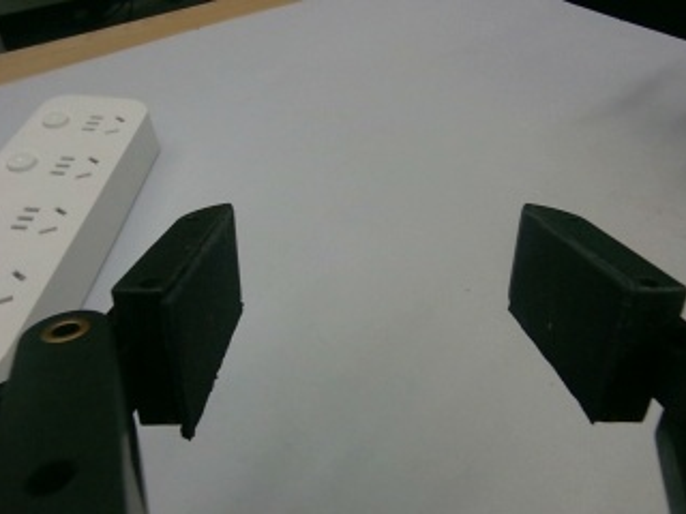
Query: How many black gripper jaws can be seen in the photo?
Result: Two
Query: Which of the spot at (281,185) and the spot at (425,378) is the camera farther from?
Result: The spot at (281,185).
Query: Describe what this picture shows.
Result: Two dark gripper jaws stand open over a pale tabletop, with a white power strip on the left and a wood-coloured edge at the top left.
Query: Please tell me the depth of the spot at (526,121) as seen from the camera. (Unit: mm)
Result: Around 376 mm.
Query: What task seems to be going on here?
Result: An open, empty gripper is held over a table, but no particular task is clearly under way.
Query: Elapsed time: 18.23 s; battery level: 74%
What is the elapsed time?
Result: 18.23 s
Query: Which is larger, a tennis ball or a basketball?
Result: A basketball is larger than a tennis ball.
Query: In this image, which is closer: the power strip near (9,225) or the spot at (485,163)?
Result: The power strip near (9,225).
